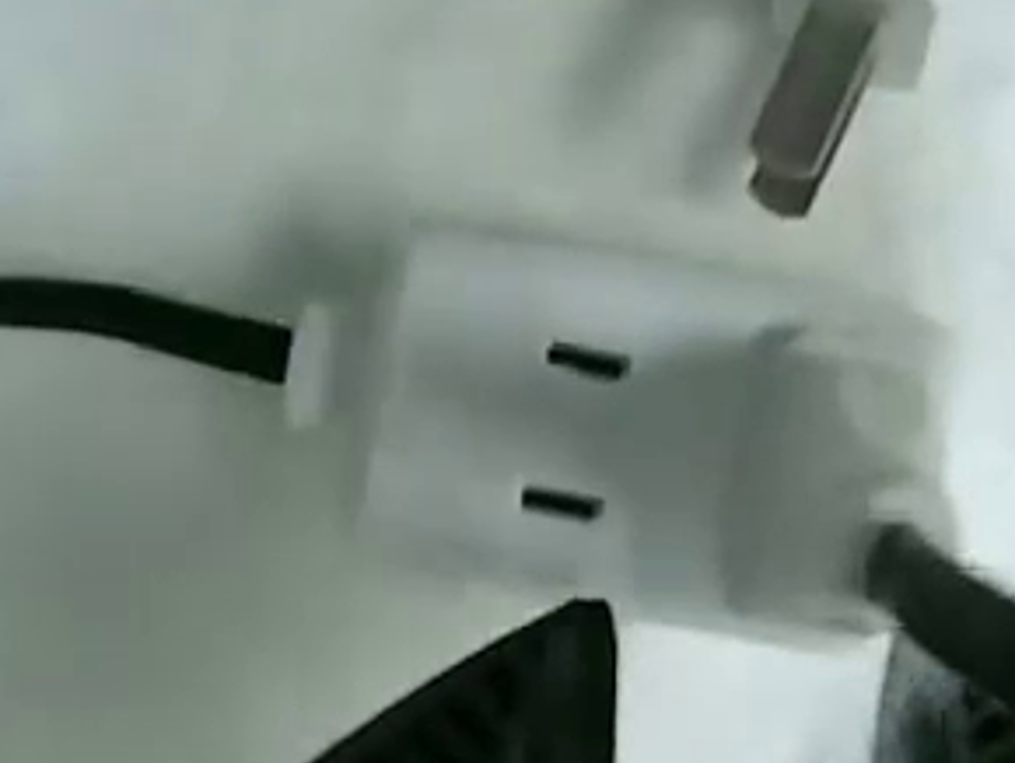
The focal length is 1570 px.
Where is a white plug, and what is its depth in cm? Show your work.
Pixel: (670, 439)
Edge pixels: (295, 366), (940, 492)
Size in the image = sqrt((940 - 295)^2 + (492 - 366)^2) = 657 px
True size: about 5.7 cm
Depth = focal length * true size / size in the image = 1570 * 5.7 / 657 = 13.6 cm
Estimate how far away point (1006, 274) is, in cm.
14.4
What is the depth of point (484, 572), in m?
0.140
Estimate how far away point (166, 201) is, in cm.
13.9
